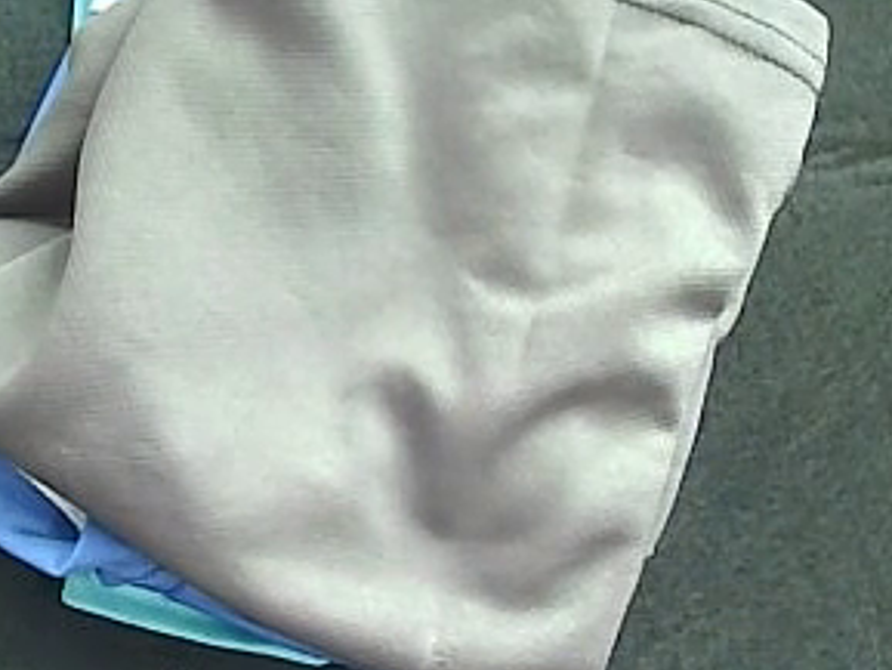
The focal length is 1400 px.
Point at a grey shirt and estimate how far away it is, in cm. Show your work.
Pixel: (415, 319)
Opposite edges: (72, 61), (701, 403)
Size in the image = √((701 − 72)² + (403 − 61)²) = 716 px
Physical size ≈ 15.2 cm
Depth = focal length × physical size / size in the image = 1400 × 15.2 / 716 = 29.7 cm
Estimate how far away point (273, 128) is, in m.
0.29
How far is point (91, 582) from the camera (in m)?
0.31
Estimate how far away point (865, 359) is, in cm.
40.2
